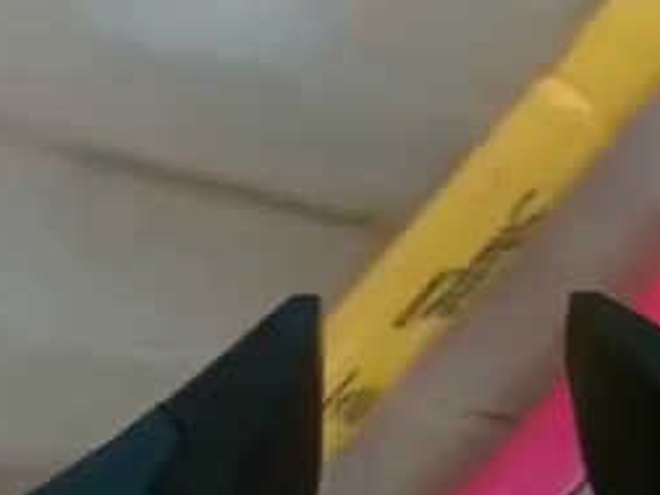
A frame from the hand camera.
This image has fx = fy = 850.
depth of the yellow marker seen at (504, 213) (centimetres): 14.6
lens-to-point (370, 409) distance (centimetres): 16.5
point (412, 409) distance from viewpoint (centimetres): 17.4
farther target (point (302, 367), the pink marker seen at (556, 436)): pink marker seen at (556, 436)
